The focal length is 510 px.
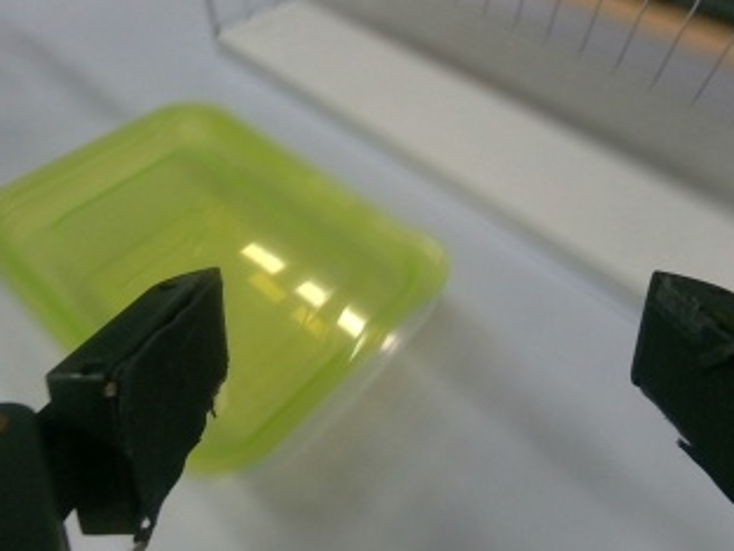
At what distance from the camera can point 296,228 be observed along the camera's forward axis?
0.253 metres

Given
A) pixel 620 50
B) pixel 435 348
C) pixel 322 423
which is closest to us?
pixel 322 423

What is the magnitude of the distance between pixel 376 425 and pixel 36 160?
234 mm

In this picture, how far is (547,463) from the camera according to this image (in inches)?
7.40

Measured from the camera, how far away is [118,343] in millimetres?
68

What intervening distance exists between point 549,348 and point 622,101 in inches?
7.01

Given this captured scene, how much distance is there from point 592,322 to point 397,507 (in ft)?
0.387

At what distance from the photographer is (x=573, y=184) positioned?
25.9 cm

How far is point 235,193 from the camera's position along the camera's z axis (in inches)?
10.49

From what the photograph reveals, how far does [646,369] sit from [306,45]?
1.013 ft

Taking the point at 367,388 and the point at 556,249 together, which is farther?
the point at 556,249

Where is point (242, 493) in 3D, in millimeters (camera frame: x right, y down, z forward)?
(-44, 77, 180)

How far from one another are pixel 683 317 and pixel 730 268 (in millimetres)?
190

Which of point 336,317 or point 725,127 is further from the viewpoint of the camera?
point 725,127

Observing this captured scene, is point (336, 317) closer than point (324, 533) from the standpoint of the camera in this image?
No

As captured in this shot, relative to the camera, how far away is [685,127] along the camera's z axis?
0.949 feet

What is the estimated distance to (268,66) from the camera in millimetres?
318

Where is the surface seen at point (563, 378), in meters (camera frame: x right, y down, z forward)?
(0.081, 0.043, 0.208)

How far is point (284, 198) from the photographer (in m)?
0.265

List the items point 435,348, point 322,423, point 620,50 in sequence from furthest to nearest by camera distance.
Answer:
point 620,50
point 435,348
point 322,423

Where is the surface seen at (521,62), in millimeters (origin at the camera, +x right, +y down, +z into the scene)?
(101, -139, 327)

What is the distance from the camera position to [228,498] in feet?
0.587

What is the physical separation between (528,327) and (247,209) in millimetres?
148
